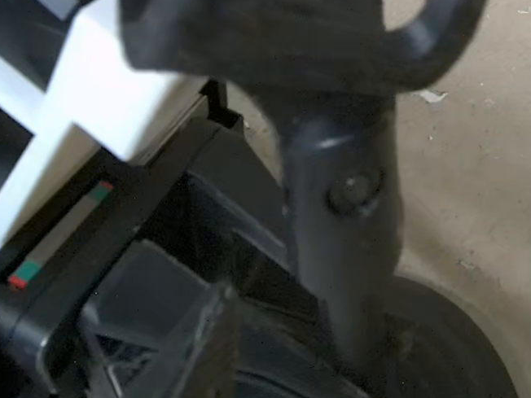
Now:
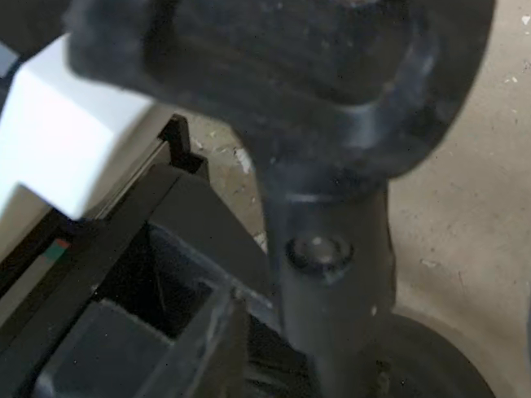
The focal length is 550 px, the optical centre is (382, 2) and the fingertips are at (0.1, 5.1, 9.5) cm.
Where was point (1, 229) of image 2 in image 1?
[54, 164]
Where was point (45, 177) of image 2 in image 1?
[97, 118]
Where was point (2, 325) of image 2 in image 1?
[51, 257]
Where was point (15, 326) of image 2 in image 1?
[62, 259]
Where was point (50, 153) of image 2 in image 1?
[103, 94]
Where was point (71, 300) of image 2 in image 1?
[114, 239]
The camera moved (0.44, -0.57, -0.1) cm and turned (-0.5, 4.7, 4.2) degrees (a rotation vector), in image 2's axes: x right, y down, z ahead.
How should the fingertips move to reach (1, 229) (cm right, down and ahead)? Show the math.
Match in image 1: (54, 164)
Lens distortion: small, but non-square pixels can throw off triangulation
Depth by eye ≈ 11.5 cm
Right of the camera ≈ -8.0 cm
Down from the camera ≈ 4.4 cm
From the fingertips = (right, down, depth) - fingertips = (-8.0, 4.4, 11.5) - (0.1, 5.1, 9.5) = (-8.1, -0.7, 2.0) cm
Would closing now pinch that exact spot? no
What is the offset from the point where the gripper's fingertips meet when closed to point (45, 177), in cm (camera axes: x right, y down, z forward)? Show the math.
Match in image 1: (97, 118)
Lens distortion: small, but non-square pixels can throw off triangulation
Depth by eye ≈ 10.2 cm
Right of the camera ≈ -6.3 cm
Down from the camera ≈ 3.0 cm
From the fingertips = (right, down, depth) - fingertips = (-6.3, 3.0, 10.2) - (0.1, 5.1, 9.5) = (-6.4, -2.1, 0.7) cm
Would closing now pinch that exact spot? no
